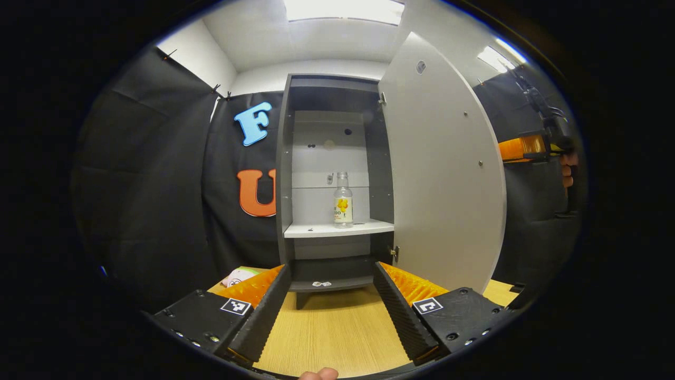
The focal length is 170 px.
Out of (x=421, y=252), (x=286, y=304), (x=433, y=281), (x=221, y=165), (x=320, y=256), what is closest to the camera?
(x=433, y=281)

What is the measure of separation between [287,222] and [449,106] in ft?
1.833

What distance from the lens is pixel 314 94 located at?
54.4cm

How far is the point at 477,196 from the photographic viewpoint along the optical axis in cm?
20.7

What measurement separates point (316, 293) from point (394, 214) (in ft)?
1.505

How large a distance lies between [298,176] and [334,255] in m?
0.422

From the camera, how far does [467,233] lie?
0.223 m

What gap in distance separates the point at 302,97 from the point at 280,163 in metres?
0.366

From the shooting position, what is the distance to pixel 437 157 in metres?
0.303

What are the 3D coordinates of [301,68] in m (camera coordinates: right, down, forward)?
(-0.390, -1.613, 1.415)

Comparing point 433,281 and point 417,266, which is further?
point 417,266

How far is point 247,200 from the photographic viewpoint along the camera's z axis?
83.4cm

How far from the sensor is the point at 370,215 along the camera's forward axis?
0.735 m

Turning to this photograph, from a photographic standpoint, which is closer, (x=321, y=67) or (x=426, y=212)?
(x=426, y=212)

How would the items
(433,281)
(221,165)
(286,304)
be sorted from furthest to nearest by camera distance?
(221,165) > (286,304) > (433,281)

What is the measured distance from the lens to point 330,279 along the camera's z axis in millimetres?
472

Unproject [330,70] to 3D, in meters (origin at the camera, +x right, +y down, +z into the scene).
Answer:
(-0.062, -1.553, 1.445)

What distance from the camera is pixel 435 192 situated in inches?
12.48

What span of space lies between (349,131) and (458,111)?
59.1cm

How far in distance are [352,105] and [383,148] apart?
29.0 centimetres

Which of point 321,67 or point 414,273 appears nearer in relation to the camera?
point 414,273

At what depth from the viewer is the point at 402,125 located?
1.376 ft

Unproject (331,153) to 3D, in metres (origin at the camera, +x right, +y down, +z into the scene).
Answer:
(-0.018, -0.199, 0.744)
